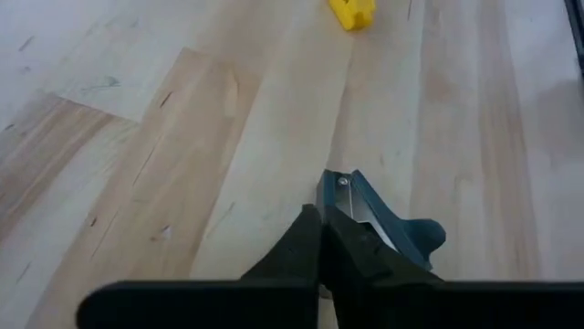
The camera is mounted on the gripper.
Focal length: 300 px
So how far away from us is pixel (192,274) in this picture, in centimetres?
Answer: That's 12.2 centimetres.
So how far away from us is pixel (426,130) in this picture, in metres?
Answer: It's 0.184 metres away.
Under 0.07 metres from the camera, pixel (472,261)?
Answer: No.
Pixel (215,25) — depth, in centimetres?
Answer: Looks like 16.9 centimetres.
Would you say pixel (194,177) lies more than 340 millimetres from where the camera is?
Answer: No.
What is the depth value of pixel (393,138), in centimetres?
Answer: It's about 17.5 centimetres away.
